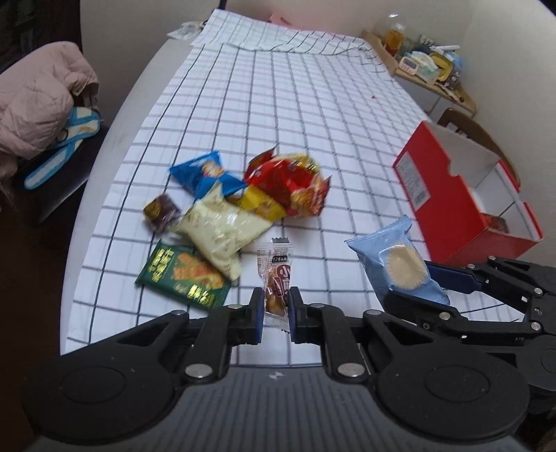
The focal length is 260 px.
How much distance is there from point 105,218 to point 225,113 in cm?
26.4

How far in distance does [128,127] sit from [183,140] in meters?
0.105

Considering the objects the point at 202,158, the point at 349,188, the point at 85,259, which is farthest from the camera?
the point at 349,188

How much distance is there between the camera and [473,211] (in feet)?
0.844

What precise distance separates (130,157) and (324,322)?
1.104ft

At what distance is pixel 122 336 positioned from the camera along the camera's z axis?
71mm

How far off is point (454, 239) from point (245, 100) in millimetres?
420

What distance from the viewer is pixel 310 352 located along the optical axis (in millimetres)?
232

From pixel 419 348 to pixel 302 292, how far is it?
0.205m

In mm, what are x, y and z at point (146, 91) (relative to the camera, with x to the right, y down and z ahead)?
(-250, -269, 403)

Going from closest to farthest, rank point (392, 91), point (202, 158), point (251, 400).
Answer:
point (251, 400) → point (202, 158) → point (392, 91)

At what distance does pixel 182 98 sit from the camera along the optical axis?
0.407 metres

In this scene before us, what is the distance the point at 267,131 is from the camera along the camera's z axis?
39.8cm

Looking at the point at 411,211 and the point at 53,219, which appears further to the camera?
the point at 53,219

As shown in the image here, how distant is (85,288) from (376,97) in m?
0.755

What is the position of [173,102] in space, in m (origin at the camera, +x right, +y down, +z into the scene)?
(-0.182, -0.229, 0.395)

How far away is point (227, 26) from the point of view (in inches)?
26.16

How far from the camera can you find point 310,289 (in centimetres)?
26.9

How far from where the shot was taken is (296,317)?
0.342ft

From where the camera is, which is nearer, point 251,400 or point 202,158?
point 251,400

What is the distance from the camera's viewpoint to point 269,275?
0.513 ft

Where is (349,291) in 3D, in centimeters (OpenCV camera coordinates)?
(8.2, 6.6, 27.8)

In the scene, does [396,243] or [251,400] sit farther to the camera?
[396,243]
